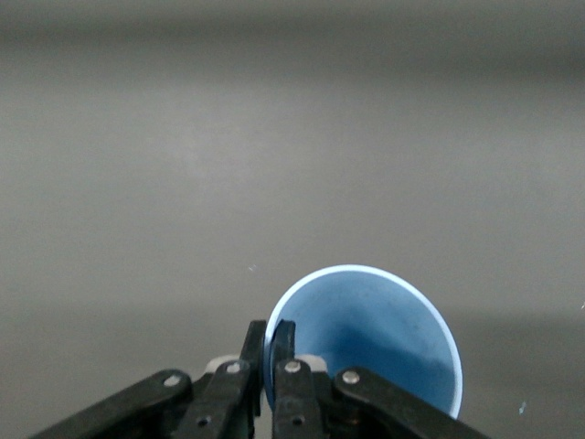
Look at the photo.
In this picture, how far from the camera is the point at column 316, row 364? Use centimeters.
about 12.7 centimeters

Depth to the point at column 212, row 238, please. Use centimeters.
about 53.2 centimeters

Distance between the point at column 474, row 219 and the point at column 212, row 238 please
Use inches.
about 14.7 inches

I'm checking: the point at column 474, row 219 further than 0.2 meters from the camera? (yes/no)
yes

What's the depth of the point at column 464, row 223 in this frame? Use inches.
about 18.9 inches

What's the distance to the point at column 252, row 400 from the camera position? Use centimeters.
about 12.5 centimeters

